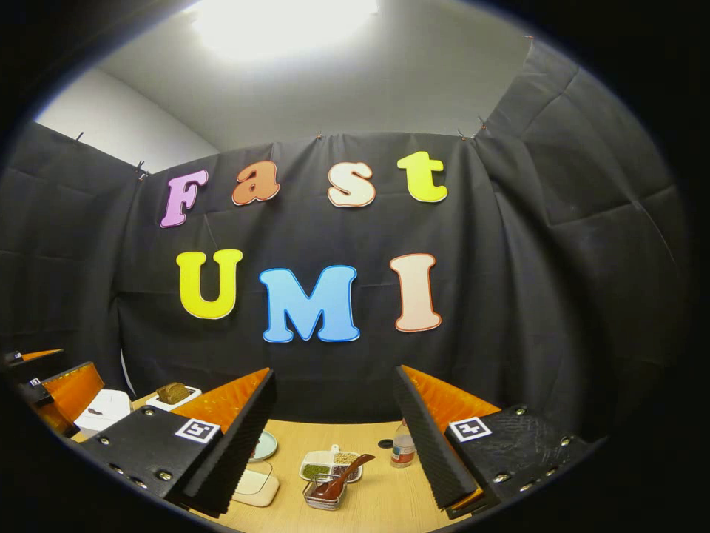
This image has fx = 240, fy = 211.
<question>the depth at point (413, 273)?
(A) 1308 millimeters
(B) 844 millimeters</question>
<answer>B</answer>
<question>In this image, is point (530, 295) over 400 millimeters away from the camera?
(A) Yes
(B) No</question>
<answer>A</answer>
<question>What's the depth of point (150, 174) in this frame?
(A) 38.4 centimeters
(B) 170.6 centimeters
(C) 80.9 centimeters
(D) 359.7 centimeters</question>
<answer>C</answer>
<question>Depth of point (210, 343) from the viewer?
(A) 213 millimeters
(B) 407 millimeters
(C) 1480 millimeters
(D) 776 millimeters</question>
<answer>D</answer>
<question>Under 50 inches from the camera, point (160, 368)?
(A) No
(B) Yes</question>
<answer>B</answer>
